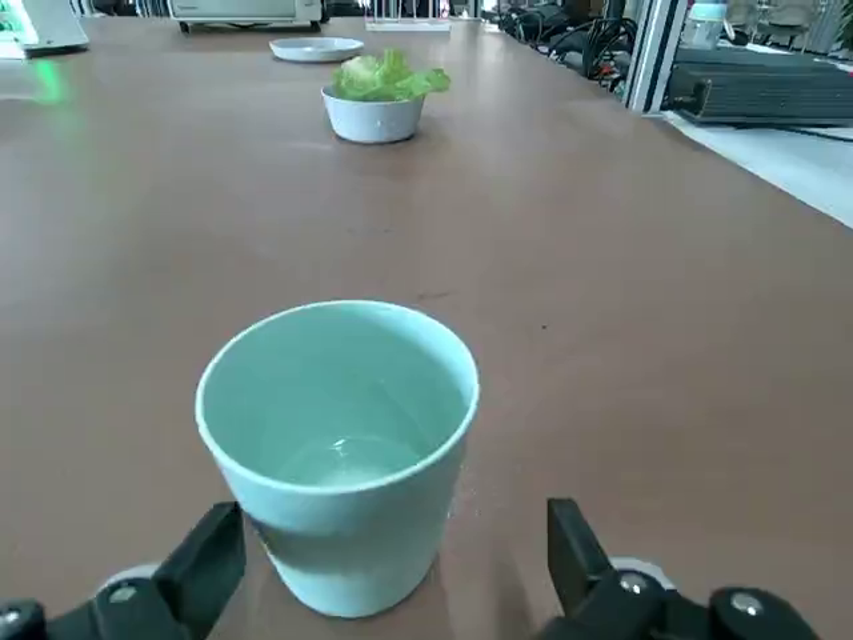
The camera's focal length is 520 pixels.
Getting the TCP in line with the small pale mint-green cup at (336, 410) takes 2.6 cm left and 1.6 cm up.
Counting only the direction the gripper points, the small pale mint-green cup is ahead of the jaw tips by 4.2 cm.
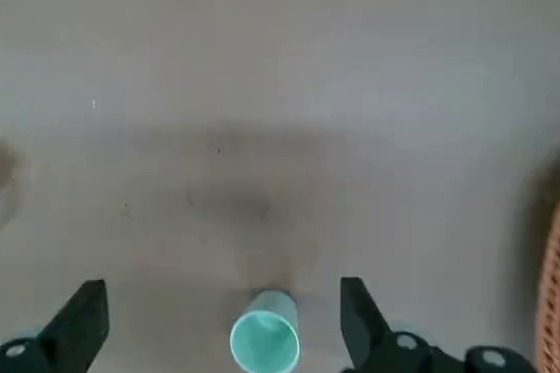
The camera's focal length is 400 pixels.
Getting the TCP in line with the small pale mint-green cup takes 2.6 cm right and 22.8 cm down.
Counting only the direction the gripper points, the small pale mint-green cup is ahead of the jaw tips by 30.4 cm.
